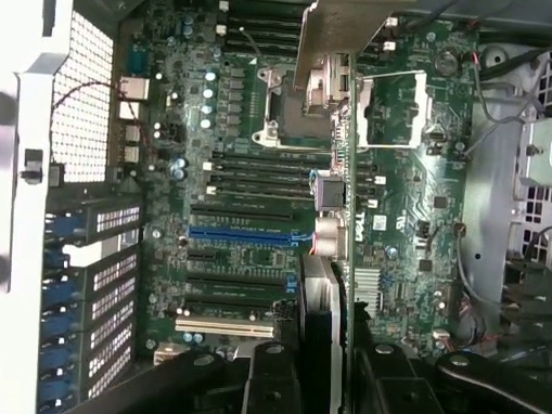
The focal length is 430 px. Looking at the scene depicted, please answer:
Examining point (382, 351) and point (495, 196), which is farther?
point (495, 196)

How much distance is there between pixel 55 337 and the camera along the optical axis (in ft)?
0.894

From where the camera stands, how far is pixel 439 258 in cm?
38.0

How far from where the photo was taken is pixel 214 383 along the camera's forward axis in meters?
0.099

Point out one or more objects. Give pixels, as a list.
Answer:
- gpu (347, 16)

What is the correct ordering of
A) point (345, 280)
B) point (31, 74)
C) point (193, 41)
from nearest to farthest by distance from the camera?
point (345, 280)
point (31, 74)
point (193, 41)

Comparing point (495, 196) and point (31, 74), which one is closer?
point (31, 74)

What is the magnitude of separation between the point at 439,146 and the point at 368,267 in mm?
124

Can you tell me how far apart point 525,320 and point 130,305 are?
0.317 metres

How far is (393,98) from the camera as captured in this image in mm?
370

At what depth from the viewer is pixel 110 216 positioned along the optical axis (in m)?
0.312

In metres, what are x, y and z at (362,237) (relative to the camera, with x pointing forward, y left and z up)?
(0.381, -0.078, -0.027)

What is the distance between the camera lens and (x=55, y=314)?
0.270m

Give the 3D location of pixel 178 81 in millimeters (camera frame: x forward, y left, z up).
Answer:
(375, 85, 110)

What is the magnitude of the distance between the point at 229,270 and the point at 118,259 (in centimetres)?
9.5

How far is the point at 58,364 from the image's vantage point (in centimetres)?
27.2

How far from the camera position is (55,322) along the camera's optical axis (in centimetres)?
26.7

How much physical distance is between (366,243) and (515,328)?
135 mm
